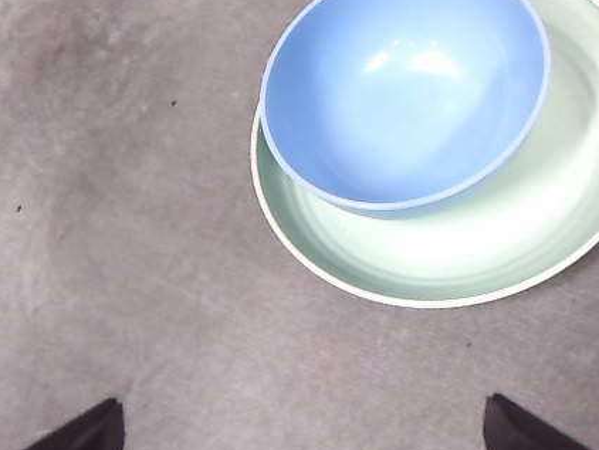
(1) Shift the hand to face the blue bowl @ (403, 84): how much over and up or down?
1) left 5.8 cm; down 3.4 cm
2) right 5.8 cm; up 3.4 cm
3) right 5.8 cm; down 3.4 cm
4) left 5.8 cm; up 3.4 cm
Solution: 2
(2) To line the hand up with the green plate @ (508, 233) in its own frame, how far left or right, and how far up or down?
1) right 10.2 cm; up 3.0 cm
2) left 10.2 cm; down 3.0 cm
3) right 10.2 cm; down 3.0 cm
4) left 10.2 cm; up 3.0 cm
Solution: 3
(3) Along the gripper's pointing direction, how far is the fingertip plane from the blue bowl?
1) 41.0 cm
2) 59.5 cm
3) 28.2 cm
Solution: 3
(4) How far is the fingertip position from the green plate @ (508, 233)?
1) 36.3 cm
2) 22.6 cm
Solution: 2
